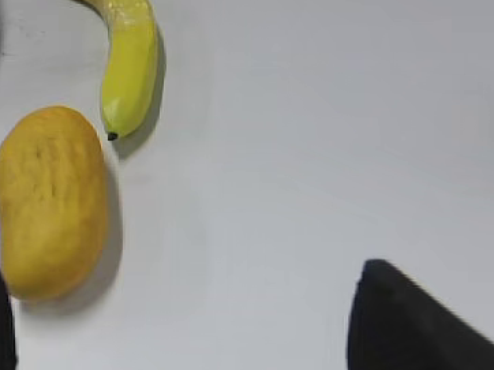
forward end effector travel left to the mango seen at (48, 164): 0.22 m.
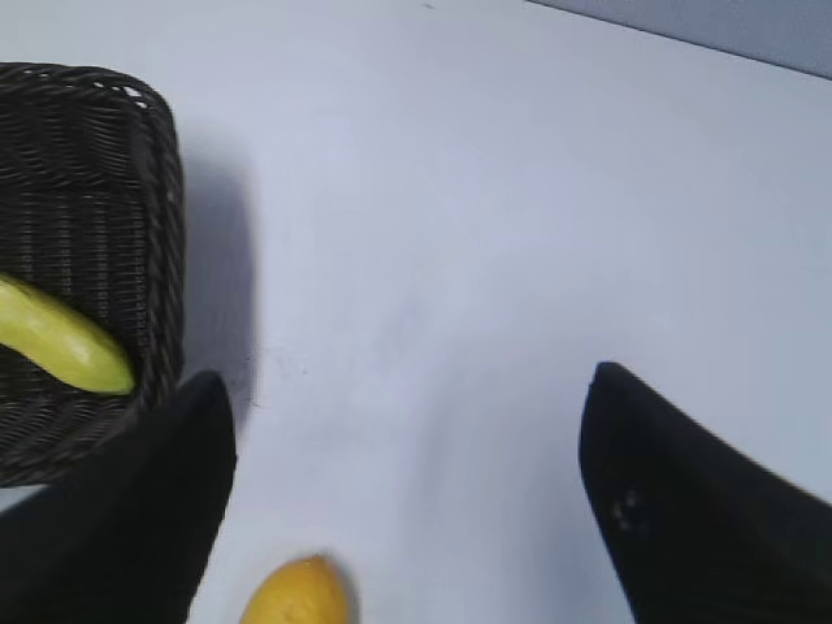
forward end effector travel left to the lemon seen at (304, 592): 0.15 m.
